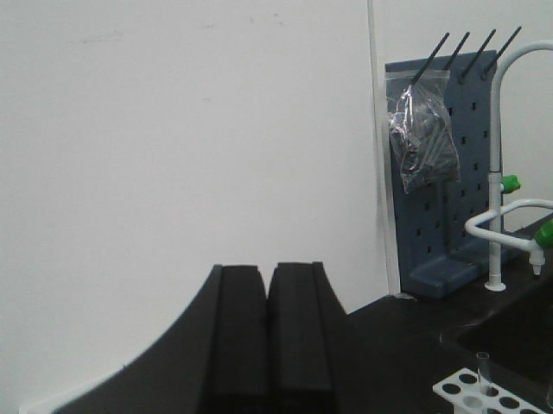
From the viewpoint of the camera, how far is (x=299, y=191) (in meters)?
0.873

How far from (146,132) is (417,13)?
69.0 centimetres

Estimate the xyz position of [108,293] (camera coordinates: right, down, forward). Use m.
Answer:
(-0.255, 0.171, 0.693)

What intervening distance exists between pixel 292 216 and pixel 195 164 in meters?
0.241

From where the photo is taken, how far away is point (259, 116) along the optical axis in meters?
0.801

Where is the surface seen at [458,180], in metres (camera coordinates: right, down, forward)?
(0.452, -0.018, 1.004)

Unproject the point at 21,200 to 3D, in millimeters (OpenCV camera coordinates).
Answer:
(-349, 17, 611)

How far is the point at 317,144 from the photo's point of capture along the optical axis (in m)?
0.883

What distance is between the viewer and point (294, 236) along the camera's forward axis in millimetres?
881

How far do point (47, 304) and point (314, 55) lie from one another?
2.127 ft

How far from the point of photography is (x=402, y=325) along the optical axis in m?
0.920

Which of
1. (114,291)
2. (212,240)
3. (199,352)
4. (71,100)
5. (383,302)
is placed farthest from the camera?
(383,302)

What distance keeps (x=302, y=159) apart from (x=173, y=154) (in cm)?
27.5

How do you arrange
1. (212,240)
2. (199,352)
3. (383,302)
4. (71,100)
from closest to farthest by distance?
1. (199,352)
2. (71,100)
3. (212,240)
4. (383,302)

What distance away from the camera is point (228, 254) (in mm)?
803

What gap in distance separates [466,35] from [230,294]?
1.065 metres

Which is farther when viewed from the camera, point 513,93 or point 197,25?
point 513,93

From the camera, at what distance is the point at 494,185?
95.1cm

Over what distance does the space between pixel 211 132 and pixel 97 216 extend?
236 millimetres

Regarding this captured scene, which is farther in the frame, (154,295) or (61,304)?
(154,295)

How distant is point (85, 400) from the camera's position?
0.065 meters

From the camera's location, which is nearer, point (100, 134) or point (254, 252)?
point (100, 134)

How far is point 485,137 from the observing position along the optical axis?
1130 millimetres
